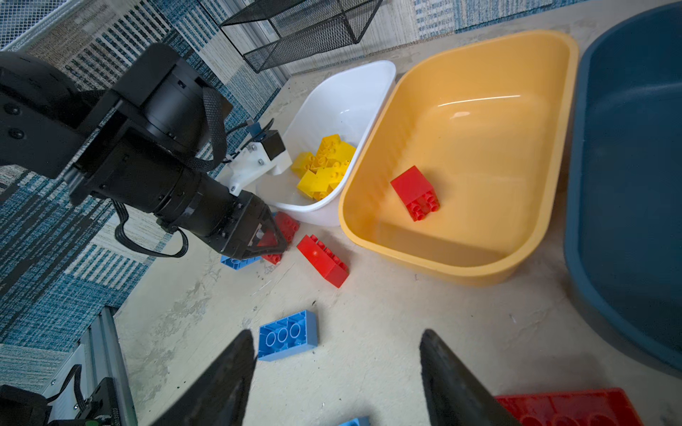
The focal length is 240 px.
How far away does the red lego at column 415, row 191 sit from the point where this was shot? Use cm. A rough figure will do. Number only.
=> 24
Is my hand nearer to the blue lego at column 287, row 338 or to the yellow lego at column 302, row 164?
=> blue lego
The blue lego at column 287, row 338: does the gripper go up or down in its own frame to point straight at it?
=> down
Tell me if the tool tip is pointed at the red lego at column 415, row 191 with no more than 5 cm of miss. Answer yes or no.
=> No
